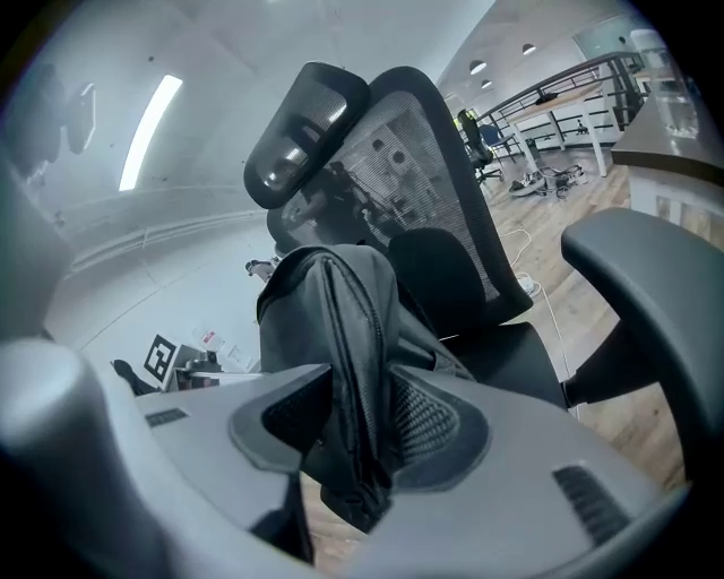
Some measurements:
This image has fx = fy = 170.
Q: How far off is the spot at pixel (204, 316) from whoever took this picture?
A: 205 centimetres
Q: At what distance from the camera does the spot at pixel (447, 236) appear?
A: 28 centimetres
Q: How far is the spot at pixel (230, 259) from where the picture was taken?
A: 308 centimetres
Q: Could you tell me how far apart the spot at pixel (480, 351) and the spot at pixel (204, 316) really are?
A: 319 centimetres
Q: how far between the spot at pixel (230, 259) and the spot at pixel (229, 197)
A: 171 centimetres
